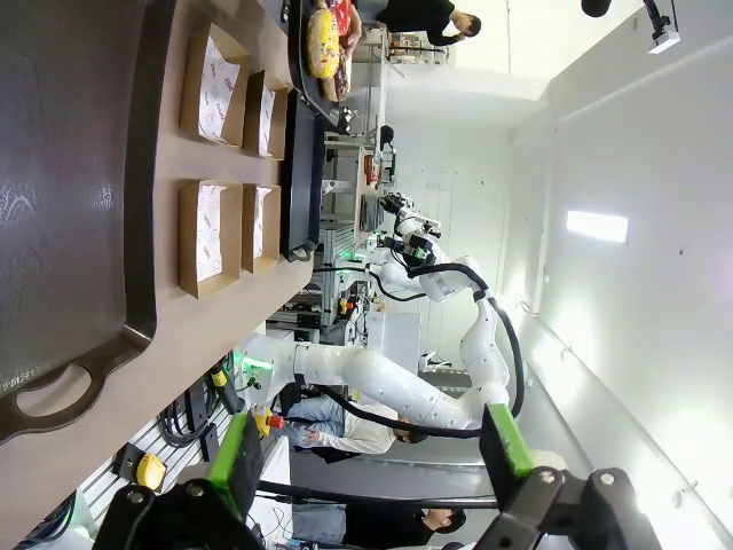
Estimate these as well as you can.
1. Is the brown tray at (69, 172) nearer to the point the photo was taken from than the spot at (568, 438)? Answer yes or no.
Yes.
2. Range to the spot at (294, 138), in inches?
32.1
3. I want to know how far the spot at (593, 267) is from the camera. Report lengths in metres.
3.253
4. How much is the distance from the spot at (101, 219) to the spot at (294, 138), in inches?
22.1
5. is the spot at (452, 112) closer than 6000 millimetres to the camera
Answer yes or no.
Yes.
